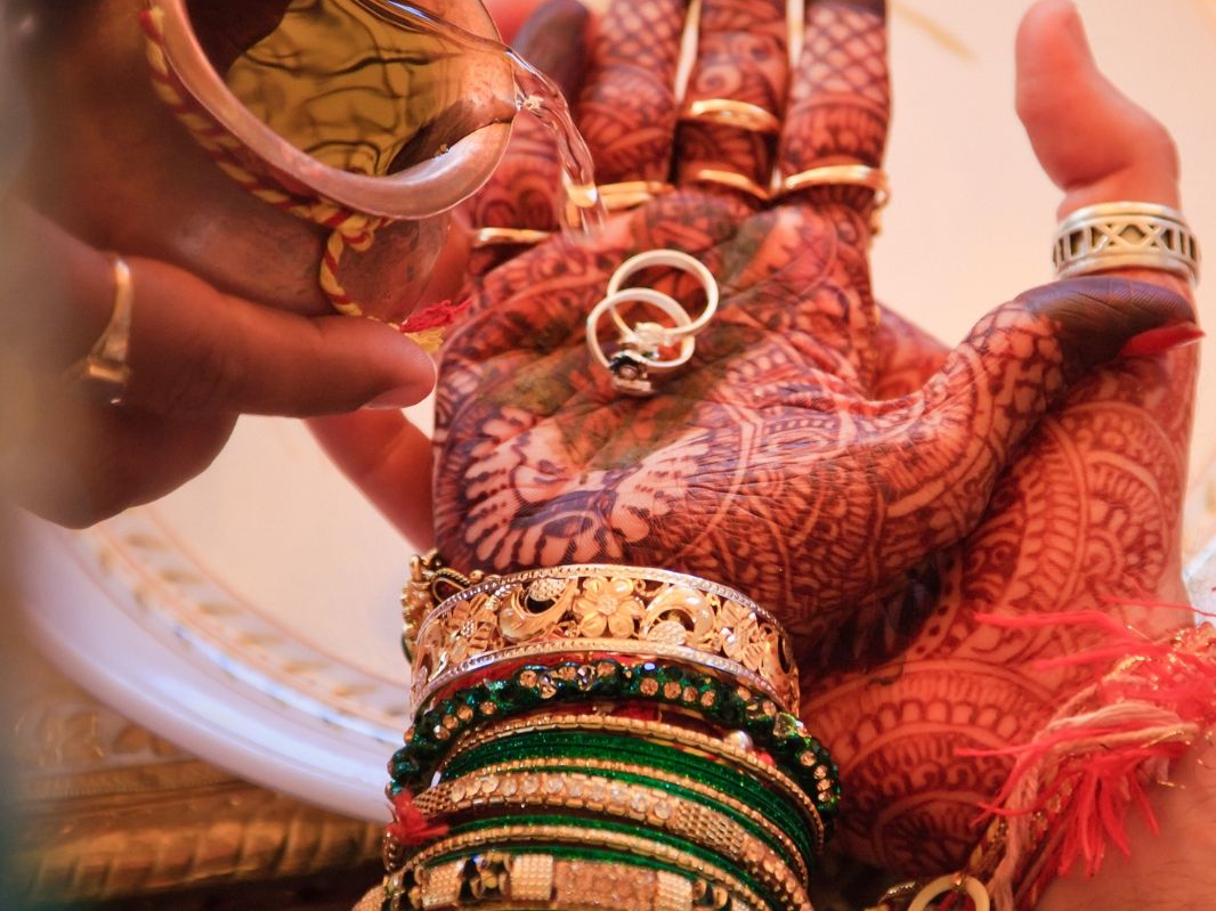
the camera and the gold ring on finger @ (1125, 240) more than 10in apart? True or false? true
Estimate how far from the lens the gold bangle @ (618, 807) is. about 29.4cm
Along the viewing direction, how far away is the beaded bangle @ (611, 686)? about 30.5cm
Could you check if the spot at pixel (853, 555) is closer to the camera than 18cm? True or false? false
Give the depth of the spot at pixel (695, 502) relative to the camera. about 33.3cm
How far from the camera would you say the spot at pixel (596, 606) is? about 31.4cm
